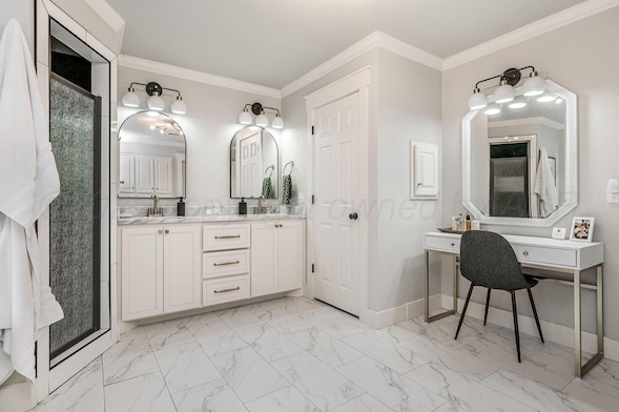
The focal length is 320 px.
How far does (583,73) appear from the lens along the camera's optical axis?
2.26m

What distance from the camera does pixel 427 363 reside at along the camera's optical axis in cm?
205

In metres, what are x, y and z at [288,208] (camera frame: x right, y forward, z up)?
(-0.25, 3.76, -0.03)

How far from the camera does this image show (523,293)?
256cm

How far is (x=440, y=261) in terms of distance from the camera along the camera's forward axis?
3.16 meters

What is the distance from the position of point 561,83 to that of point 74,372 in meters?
3.77

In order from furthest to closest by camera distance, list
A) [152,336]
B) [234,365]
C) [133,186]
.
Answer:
[133,186] → [152,336] → [234,365]

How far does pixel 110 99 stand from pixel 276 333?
7.00 ft

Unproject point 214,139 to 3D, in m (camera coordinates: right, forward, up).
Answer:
(-1.03, 3.50, 0.72)

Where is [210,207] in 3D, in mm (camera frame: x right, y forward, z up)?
(-1054, 3428, -18)

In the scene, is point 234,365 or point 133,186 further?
point 133,186

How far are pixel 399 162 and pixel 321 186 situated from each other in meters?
0.83

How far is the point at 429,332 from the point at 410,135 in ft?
5.50

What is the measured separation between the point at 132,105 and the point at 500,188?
3.30 meters

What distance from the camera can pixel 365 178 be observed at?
2.75 meters

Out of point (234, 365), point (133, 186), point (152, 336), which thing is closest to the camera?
point (234, 365)

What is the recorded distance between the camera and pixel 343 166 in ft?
9.89

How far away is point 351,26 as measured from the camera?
251 cm

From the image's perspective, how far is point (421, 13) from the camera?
2330 mm

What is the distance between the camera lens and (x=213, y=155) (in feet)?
11.4

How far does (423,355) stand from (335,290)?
110cm

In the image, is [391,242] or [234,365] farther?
[391,242]

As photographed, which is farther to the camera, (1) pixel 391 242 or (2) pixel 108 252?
(1) pixel 391 242
